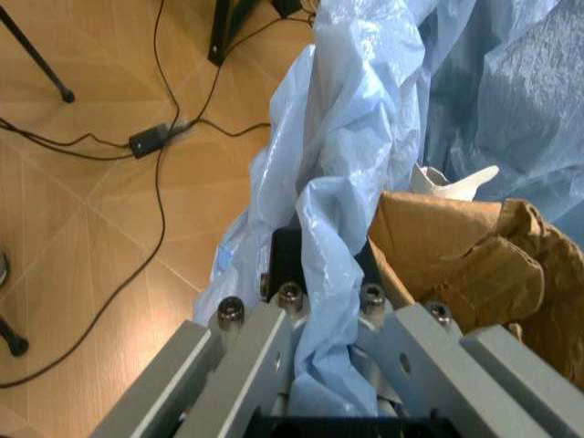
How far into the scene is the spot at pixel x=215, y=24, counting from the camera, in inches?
42.5
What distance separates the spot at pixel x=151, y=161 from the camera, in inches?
38.2
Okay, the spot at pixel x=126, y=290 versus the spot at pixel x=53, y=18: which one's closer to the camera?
spot at pixel x=126, y=290
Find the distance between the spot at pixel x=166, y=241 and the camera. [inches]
35.5
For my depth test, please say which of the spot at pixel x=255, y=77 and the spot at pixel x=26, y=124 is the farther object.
spot at pixel x=255, y=77
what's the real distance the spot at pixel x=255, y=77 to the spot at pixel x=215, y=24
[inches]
9.5
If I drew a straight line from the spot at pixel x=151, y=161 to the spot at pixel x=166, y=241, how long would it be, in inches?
8.7
